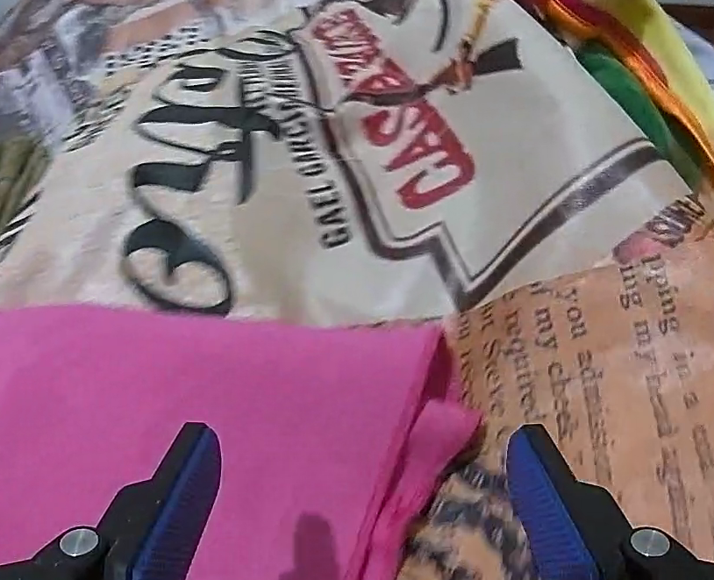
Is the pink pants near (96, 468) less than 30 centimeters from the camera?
Yes
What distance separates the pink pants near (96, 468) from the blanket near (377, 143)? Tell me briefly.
Between the pink pants near (96, 468) and the blanket near (377, 143), the distance is 19.4 centimeters.
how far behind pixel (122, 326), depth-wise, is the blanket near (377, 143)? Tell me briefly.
Relative to pixel (122, 326), the blanket near (377, 143) is further back by 6.3 centimeters.
